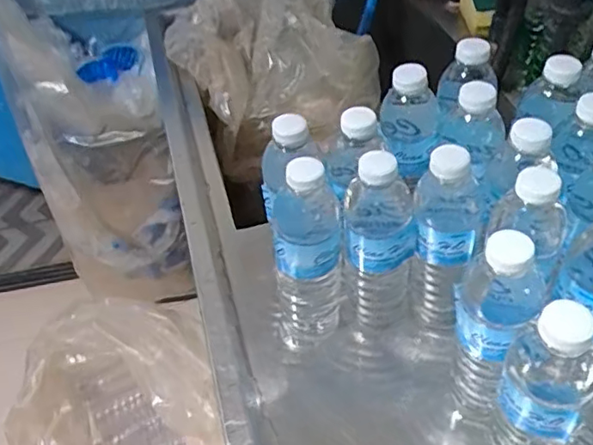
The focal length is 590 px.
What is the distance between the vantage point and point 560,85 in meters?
0.555

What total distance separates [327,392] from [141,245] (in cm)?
95.5

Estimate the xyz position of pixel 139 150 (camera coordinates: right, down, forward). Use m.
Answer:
(-0.340, -0.155, 1.272)

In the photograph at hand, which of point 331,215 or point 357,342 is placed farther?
point 357,342

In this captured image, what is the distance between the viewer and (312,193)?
48.7cm

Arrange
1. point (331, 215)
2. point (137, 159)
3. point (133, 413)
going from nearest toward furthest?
point (331, 215)
point (133, 413)
point (137, 159)

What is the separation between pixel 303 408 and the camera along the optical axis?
555 millimetres

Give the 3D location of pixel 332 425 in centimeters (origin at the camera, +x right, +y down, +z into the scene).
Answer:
(3.3, 18.8, 54.3)

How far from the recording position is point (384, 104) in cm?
59.1

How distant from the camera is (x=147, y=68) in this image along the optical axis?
1465 mm

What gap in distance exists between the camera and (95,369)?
1.107 meters

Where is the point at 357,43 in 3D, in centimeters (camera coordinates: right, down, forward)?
(9.3, -27.6, 90.6)

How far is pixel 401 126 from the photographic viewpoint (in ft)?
2.118

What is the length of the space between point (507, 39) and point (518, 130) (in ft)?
1.533

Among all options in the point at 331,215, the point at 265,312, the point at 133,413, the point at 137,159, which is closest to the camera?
the point at 331,215

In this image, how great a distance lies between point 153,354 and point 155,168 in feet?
1.709

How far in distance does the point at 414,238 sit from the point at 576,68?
22.4 cm

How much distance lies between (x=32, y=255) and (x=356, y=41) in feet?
5.254

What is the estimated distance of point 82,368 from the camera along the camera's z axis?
110.6 centimetres

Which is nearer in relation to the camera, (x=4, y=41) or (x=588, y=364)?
(x=588, y=364)

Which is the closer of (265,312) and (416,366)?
(416,366)

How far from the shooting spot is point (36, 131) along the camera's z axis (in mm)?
1358

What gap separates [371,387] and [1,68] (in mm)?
1215
